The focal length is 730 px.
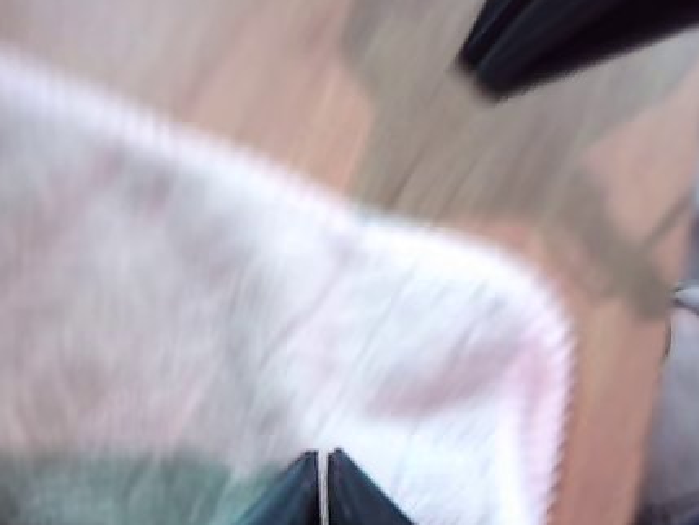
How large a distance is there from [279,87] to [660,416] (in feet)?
0.543

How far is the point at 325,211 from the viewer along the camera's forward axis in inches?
9.32

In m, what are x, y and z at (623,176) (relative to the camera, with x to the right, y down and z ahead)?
(0.094, -0.029, 0.267)

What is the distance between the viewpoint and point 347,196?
243 mm

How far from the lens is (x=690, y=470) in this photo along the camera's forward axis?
211 millimetres

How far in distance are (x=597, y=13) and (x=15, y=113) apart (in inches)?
7.46

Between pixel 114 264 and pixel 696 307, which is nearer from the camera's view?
pixel 114 264

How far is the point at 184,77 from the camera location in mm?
265

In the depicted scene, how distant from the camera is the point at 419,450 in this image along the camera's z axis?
196 millimetres

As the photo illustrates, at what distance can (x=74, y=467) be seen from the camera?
0.180 m

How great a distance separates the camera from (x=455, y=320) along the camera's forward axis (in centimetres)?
22.1

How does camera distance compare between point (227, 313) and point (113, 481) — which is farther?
point (227, 313)

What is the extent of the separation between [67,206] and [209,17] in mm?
102

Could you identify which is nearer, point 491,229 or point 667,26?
point 667,26

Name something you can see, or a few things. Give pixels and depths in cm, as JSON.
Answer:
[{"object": "tea towel", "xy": [171, 322], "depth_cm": 20.7}]

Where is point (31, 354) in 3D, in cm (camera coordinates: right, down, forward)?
(-8.7, 2.5, 19.5)

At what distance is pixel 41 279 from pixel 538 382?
5.75 inches

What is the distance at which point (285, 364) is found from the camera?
0.205 metres
